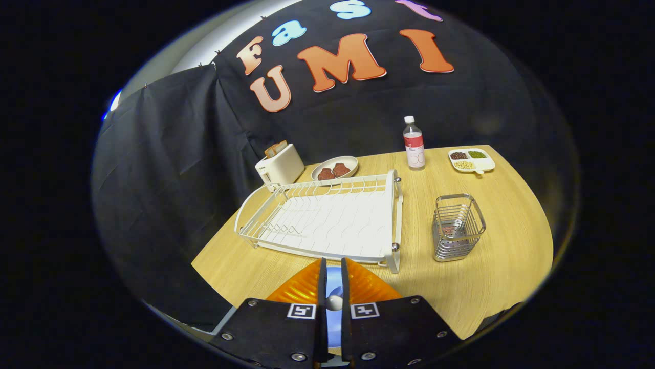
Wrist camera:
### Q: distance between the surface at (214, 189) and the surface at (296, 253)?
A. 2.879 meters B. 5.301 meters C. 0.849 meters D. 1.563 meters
C

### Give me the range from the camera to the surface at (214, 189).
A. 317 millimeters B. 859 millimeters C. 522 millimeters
B

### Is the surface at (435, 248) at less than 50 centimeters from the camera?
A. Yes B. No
A

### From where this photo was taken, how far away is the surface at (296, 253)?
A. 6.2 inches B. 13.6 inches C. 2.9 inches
B

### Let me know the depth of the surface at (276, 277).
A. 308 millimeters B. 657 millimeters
A

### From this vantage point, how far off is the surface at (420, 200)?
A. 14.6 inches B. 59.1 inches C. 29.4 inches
A

